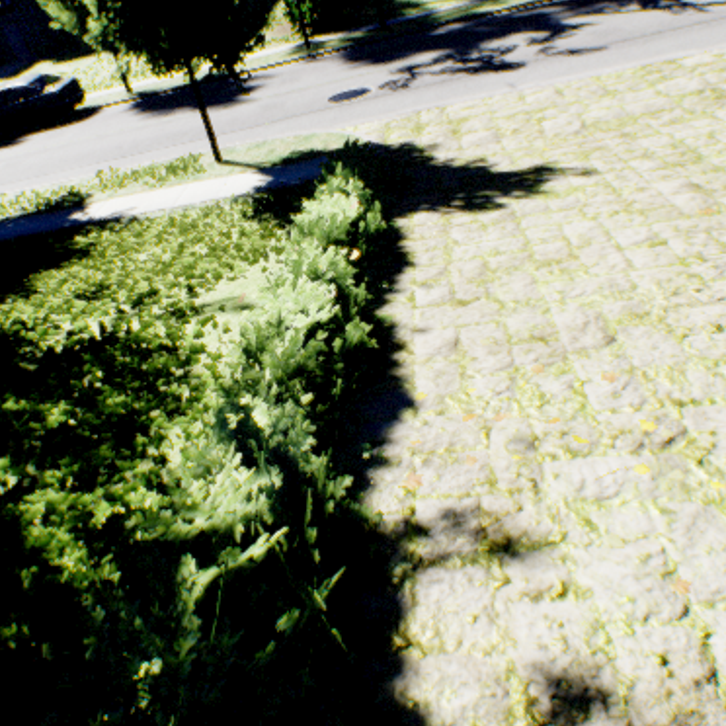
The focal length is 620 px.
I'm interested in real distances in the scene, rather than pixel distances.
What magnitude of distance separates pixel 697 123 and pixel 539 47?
22.4 ft

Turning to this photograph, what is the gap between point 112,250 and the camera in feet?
30.1

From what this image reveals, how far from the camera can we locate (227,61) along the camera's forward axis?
36.9 ft

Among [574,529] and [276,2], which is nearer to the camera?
[574,529]

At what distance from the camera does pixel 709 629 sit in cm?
292

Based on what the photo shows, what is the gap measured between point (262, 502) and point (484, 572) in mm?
1159

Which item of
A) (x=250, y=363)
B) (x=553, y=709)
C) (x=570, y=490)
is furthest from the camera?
(x=250, y=363)

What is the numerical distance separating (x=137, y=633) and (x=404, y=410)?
7.86 ft

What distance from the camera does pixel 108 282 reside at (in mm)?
7909

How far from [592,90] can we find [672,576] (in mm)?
10094

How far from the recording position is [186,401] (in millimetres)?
4873

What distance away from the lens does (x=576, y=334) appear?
499 cm

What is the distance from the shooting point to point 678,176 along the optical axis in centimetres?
738

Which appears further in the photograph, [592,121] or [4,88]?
[4,88]

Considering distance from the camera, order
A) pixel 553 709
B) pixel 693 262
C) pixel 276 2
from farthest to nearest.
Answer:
1. pixel 276 2
2. pixel 693 262
3. pixel 553 709

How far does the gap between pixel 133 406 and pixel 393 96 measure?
11262 millimetres

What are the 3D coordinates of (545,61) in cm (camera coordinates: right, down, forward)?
(390, -656, 1332)

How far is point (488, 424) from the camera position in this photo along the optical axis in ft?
14.0

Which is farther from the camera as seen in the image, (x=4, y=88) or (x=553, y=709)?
(x=4, y=88)

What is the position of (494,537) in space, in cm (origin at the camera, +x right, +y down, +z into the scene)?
(67, 89, 350)

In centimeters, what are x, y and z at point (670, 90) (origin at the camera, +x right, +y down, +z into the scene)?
(492, -444, 1022)

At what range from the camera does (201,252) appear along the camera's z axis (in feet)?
27.6

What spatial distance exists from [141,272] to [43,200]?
6587 millimetres
